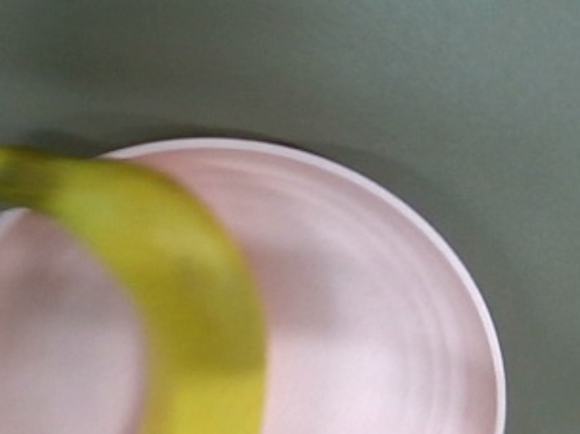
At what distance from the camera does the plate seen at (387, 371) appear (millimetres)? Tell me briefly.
Roughly 270 millimeters from the viewpoint.

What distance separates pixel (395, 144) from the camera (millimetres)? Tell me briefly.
255 millimeters, roughly.

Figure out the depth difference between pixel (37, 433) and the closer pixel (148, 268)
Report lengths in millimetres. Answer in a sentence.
That's about 38 millimeters.

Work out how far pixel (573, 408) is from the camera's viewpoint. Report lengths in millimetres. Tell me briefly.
Somewhere near 287 millimeters.

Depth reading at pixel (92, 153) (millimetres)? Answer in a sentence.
It's 252 millimeters away.

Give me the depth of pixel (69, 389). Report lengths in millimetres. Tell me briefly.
Approximately 266 millimeters.

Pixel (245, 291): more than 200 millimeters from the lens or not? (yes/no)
yes

